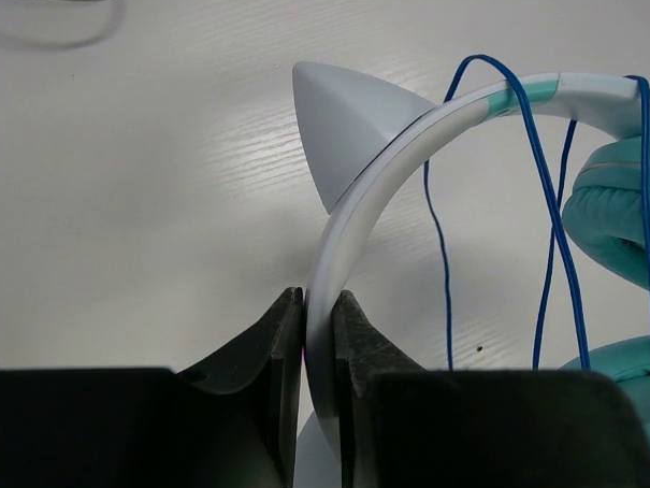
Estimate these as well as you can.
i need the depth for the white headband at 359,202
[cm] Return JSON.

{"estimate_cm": 12.0}

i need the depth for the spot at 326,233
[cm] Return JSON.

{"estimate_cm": 12.5}

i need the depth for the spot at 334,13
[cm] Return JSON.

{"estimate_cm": 28.7}

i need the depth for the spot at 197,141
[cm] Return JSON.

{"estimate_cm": 26.9}

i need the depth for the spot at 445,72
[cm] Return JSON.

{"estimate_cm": 30.0}

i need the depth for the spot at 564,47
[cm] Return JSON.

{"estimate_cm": 31.7}

